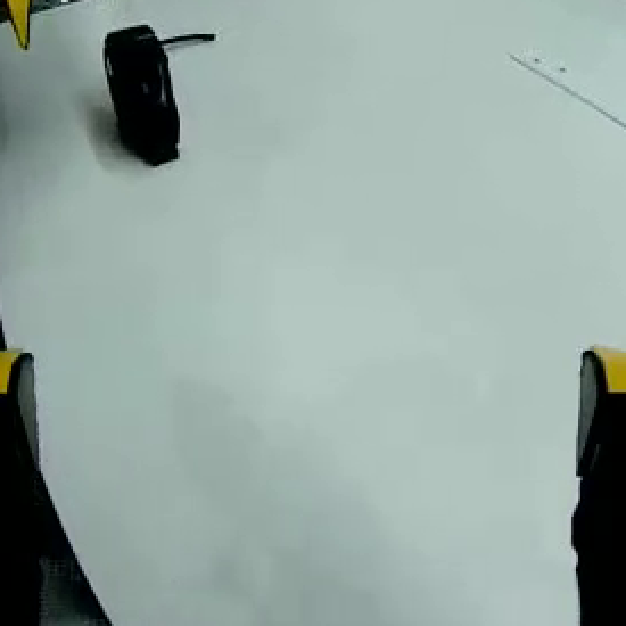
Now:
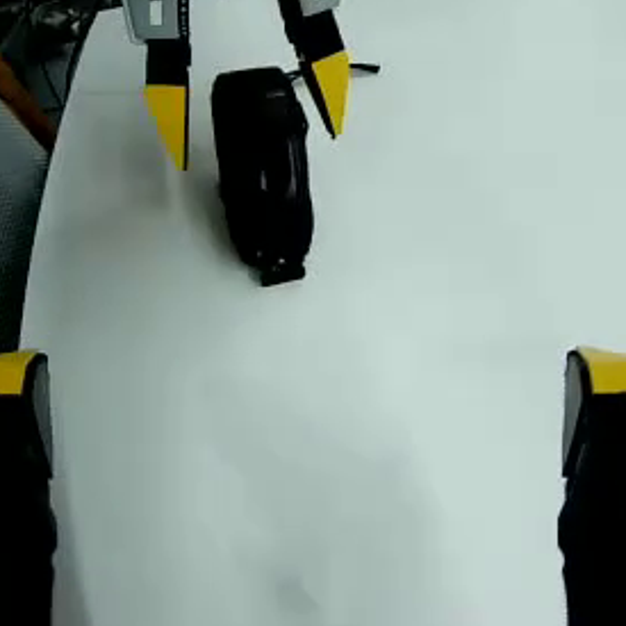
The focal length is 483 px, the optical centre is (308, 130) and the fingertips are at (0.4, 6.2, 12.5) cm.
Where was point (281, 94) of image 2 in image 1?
[149, 36]
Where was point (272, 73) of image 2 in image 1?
[143, 28]
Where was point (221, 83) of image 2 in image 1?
[110, 38]
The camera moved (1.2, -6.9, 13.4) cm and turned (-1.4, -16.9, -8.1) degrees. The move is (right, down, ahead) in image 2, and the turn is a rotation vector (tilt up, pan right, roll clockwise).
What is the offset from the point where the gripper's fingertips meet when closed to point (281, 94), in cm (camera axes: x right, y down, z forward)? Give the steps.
Same point in image 1: (149, 36)
Lens distortion: too large to triangulate
Estimated depth ≈ 22.9 cm
Right of the camera = (x - centre x) · depth / focal length = (281 - 308) · 22.9 / 483 = -1.3 cm
Down from the camera = (y - centre y) · depth / focal length = (94 - 130) · 22.9 / 483 = -1.7 cm
From the fingertips = (right, down, depth) - fingertips = (-1.3, -1.7, 22.9) - (0.4, 6.2, 12.5) = (-1.7, -7.9, 10.4) cm
Between the fingers? no
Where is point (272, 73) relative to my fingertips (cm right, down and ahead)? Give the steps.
Same point in image 1: (143, 28)
Lens distortion: too large to triangulate
Estimated depth ≈ 23.9 cm
Right of the camera = (x - centre x) · depth / focal length = (272 - 308) · 23.9 / 483 = -1.8 cm
Down from the camera = (y - centre y) · depth / focal length = (73 - 130) · 23.9 / 483 = -2.8 cm
From the fingertips = (right, down, depth) - fingertips = (-1.8, -2.8, 23.9) - (0.4, 6.2, 12.5) = (-2.2, -9.0, 11.4) cm
Between the fingers? no
